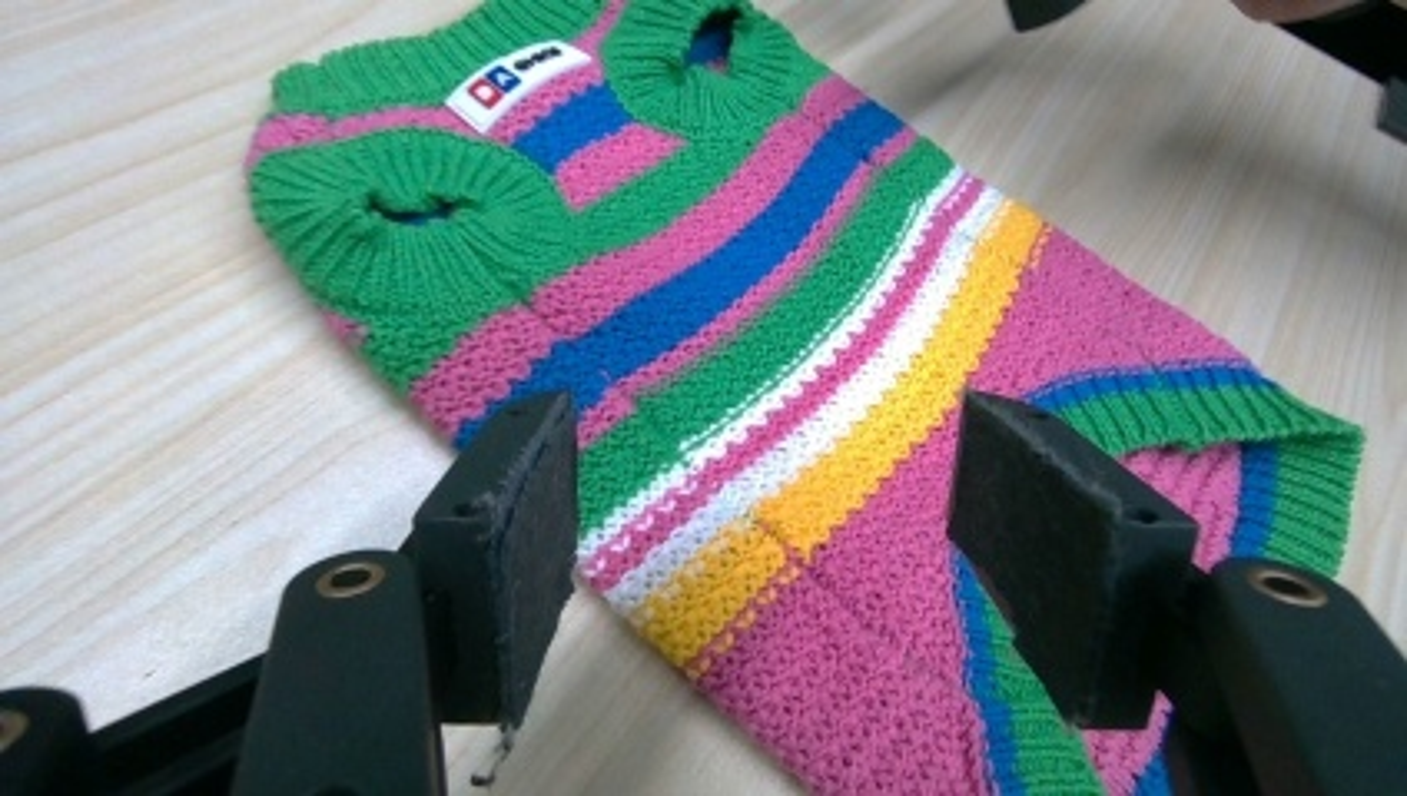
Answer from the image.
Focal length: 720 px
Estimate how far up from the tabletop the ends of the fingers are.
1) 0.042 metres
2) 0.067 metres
1)
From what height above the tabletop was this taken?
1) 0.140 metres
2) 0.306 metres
1)
